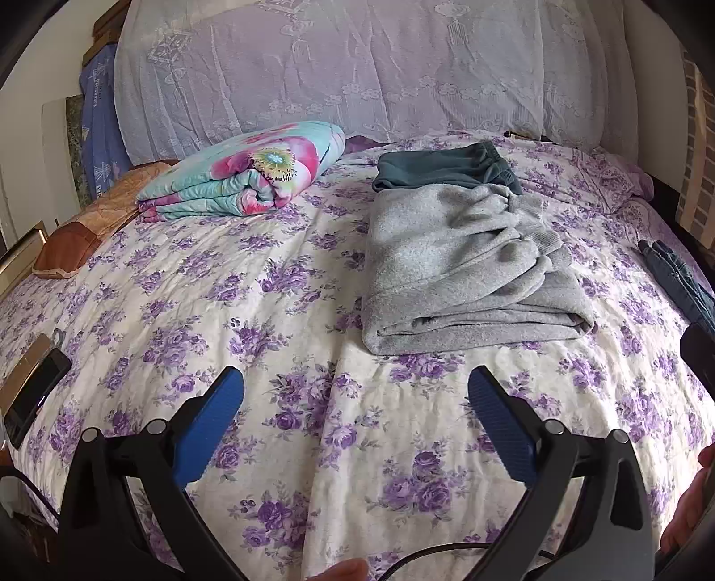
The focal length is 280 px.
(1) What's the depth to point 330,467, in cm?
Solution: 14.4 cm
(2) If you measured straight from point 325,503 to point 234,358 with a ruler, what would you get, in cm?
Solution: 15.1 cm
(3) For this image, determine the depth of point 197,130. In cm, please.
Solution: 72.5 cm
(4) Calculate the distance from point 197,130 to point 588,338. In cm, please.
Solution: 113.9 cm
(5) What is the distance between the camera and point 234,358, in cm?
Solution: 22.6 cm
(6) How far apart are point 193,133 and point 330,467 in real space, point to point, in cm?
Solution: 105.5 cm
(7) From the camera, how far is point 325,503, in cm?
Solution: 12.4 cm
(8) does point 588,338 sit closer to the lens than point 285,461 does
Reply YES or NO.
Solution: NO
